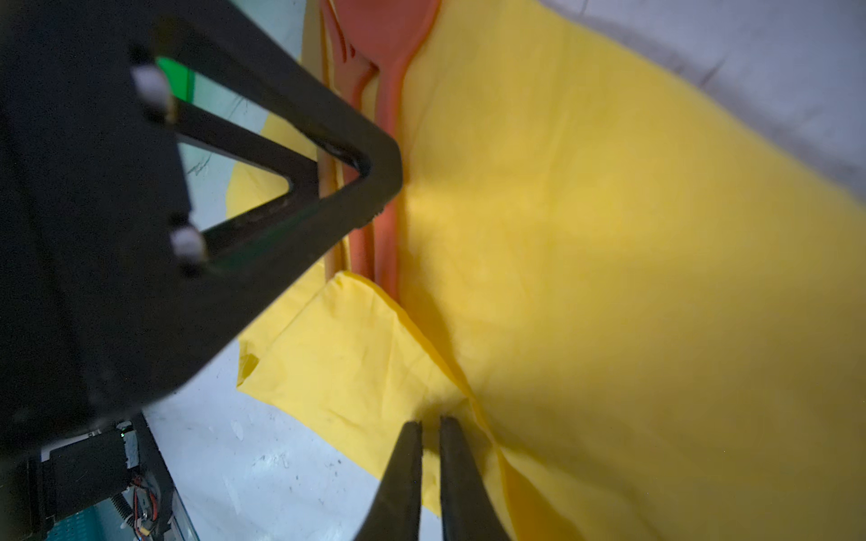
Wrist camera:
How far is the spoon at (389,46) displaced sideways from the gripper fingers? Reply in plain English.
1.1 centimetres left.
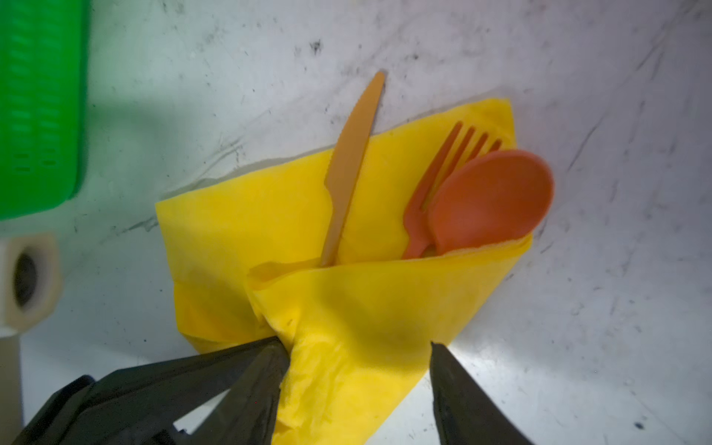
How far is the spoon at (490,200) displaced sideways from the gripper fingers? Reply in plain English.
5.5 centimetres right.
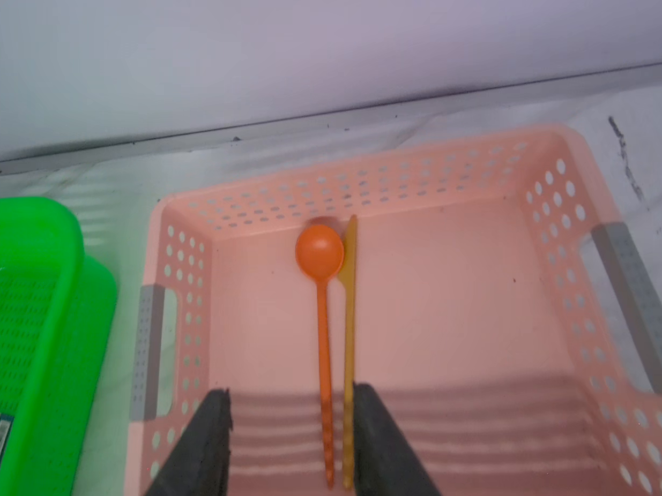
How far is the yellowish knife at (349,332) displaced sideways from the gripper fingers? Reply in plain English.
5.2 centimetres right.
